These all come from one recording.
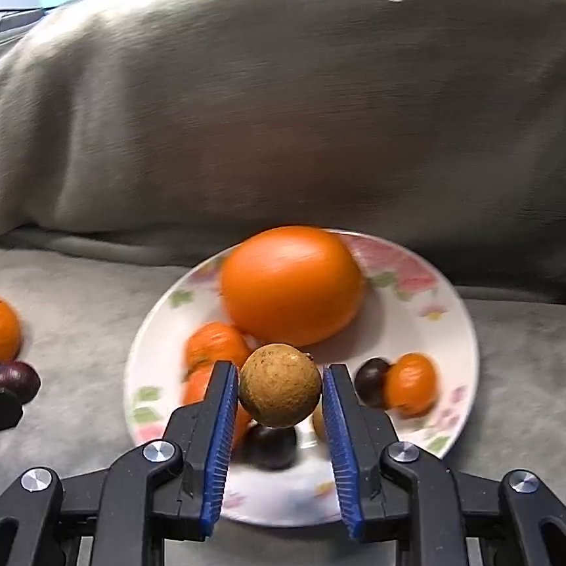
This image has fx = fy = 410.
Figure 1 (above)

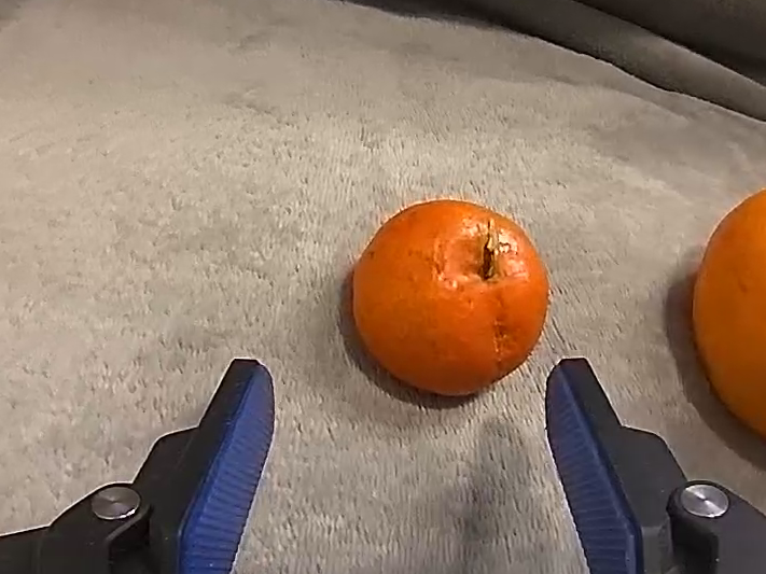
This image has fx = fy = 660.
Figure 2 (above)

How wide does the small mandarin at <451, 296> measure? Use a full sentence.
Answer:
The real width of the small mandarin at <451, 296> is roughly 40 millimetres.
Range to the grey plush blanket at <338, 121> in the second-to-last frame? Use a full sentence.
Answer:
From where the picture was taken, the grey plush blanket at <338, 121> in the second-to-last frame is about 195 millimetres away.
